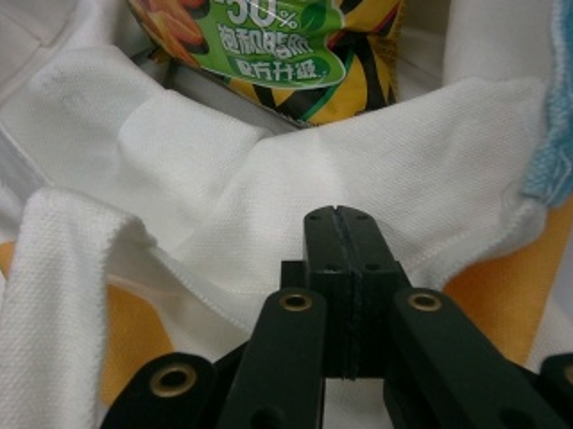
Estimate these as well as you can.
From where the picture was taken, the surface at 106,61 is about 16.7 centimetres away.
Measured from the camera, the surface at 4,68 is 18.1 centimetres away.
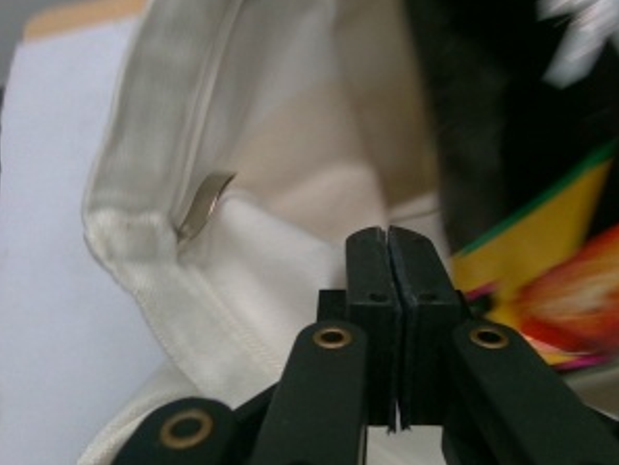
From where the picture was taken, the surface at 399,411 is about 8.2 centimetres away.
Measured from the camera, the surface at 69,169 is 24.8 centimetres away.
